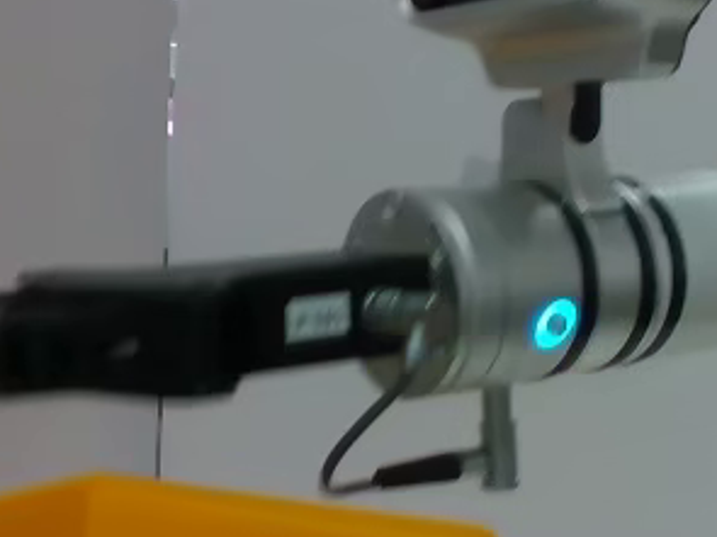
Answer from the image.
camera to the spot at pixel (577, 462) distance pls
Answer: About 856mm.
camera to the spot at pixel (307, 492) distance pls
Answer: About 900mm.
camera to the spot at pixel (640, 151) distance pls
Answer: About 838mm.
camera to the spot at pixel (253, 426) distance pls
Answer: About 909mm.
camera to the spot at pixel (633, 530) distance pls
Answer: About 847mm.
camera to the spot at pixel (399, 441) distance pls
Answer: About 885mm.
